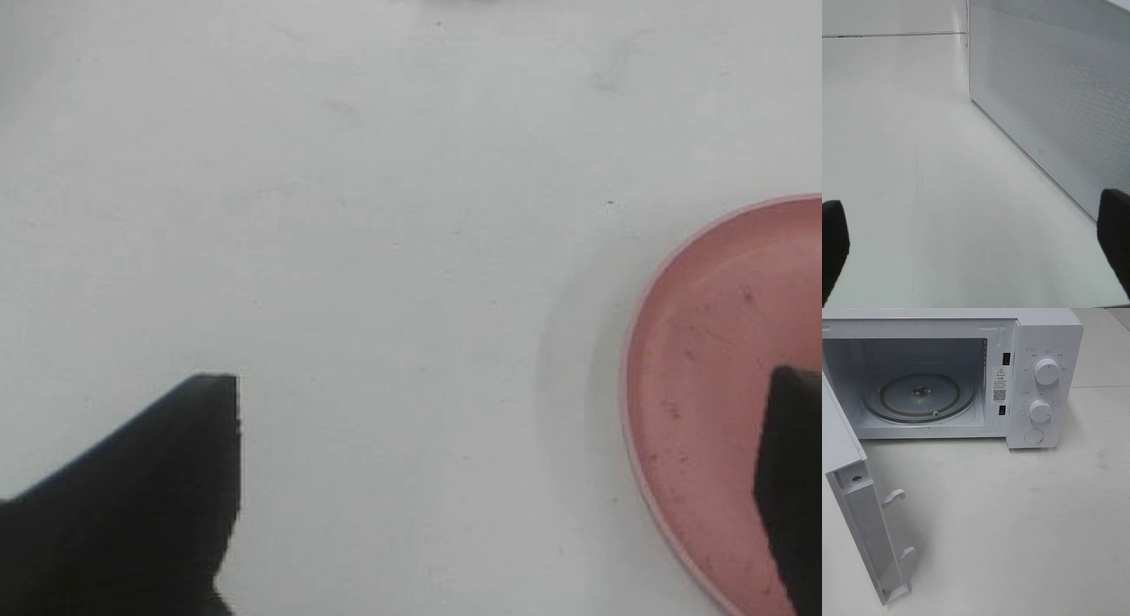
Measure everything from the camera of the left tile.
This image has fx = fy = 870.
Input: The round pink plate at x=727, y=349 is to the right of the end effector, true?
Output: Yes.
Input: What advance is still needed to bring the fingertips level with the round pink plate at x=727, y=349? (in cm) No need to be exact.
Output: 23 cm along the approach axis.
